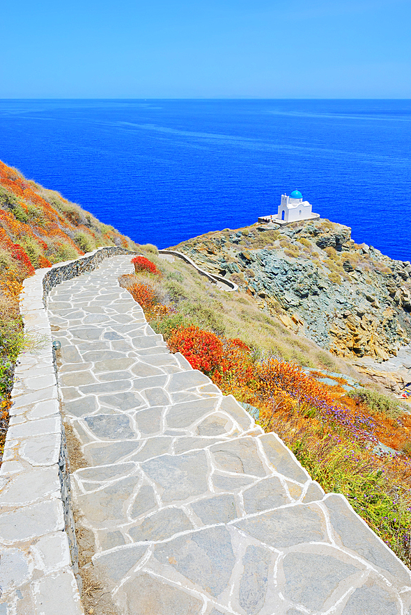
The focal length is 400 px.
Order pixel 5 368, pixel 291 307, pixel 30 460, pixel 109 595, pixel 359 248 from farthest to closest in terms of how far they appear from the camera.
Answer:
pixel 359 248, pixel 291 307, pixel 5 368, pixel 30 460, pixel 109 595

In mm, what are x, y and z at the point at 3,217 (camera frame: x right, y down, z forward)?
(-6287, -2821, 12480)

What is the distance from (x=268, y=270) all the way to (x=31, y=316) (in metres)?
26.8

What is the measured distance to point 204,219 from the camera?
218ft

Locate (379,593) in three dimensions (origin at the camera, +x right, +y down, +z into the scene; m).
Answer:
(1.26, 2.07, 3.01)

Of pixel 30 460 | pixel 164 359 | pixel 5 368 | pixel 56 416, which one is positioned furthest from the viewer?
pixel 164 359

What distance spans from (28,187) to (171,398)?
17.7m

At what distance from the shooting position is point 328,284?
32699 mm

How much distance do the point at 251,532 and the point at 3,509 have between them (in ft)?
6.51

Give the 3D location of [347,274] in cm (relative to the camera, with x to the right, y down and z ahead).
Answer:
(1223, -288, 3494)

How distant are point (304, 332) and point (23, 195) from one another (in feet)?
60.2

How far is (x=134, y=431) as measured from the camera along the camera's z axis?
4.96 metres

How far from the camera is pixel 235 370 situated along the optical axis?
301 inches

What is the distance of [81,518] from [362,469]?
3.32 metres

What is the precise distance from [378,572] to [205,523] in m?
1.39

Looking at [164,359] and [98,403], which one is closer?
[98,403]

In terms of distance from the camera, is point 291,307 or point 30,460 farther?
point 291,307

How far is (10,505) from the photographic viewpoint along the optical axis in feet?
10.1

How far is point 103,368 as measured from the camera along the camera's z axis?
6571mm

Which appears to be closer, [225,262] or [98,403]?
[98,403]

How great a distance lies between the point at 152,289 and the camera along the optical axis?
11.9m

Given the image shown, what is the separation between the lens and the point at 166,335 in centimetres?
850

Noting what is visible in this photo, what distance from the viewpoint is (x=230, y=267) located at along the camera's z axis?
3097cm
